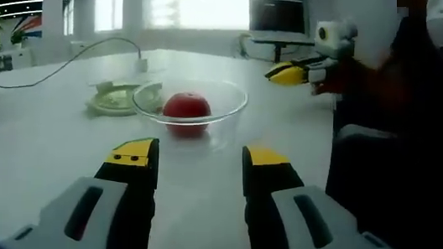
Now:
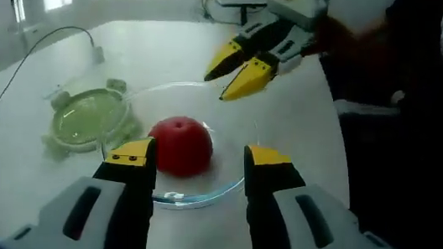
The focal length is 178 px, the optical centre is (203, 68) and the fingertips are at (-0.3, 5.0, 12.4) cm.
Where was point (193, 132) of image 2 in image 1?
[200, 100]
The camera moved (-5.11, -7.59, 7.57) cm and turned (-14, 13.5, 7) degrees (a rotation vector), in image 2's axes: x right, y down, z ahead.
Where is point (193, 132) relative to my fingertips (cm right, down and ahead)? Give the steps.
Same point in image 1: (200, 100)
Lens distortion: small
With the camera's turn undone = (200, 100) rotated by (14, -13.5, -7) degrees = (159, 59)
Disparity in y = 59 - 132 = -73 px
Pixels from centre = 59 - 68 = -9 px
Depth = (focal length * move down - pixels from centre * move ahead) / disparity = (178 * (-7.59) - (-9) * 7.57) / (-73) = (-1351.02 - (-68.13)) / (-73) = -1282.89 / (-73) = 17.6 cm
Right of the camera ≈ -1.0 cm
Down from the camera ≈ 6.5 cm
From the fingertips = (right, down, depth) - fingertips = (-1.0, 6.5, 17.6) - (-0.3, 5.0, 12.4) = (-0.7, 1.5, 5.2) cm
Would the fingertips close on that exact spot? no
